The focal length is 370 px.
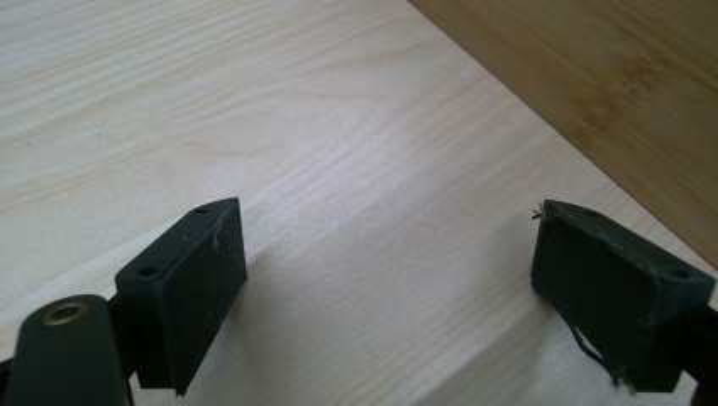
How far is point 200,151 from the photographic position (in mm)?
122

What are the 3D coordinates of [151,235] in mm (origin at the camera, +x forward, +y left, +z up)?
(107, 61, -10)

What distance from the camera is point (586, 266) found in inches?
2.87

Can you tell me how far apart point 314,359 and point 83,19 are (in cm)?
17.0

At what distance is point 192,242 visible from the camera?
0.070m

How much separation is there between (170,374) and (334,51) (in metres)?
0.123

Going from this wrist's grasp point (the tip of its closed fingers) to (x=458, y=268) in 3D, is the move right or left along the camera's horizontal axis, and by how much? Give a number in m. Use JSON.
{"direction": "right", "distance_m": 0.018}

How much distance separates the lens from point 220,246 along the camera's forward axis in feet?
0.261

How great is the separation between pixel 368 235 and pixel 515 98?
75 millimetres

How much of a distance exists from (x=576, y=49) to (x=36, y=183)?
170 millimetres

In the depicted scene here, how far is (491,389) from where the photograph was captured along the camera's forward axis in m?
0.088

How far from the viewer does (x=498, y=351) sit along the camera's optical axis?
0.302 ft

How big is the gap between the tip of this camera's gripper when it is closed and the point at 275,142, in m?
0.048

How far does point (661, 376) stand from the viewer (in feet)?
0.201

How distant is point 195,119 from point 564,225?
0.118 metres

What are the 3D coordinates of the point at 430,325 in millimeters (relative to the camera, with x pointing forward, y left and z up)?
(95, -19, -32)

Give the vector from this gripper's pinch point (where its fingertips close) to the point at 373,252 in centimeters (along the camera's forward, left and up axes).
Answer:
(-0.9, 0.6, -0.7)

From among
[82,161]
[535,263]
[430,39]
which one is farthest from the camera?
[430,39]

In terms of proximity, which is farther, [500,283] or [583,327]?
[500,283]

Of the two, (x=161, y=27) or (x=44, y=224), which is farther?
(x=161, y=27)

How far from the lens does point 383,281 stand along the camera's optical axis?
101mm

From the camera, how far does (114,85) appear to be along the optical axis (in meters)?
0.136

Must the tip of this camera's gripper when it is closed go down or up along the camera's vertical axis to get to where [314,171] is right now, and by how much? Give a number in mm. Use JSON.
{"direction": "up", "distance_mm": 17}

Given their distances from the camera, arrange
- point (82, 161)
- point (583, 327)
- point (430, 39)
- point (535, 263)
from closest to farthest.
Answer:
point (583, 327) < point (535, 263) < point (82, 161) < point (430, 39)

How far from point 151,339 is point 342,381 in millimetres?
46

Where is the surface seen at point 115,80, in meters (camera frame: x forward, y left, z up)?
(0.138, 0.092, 0.046)
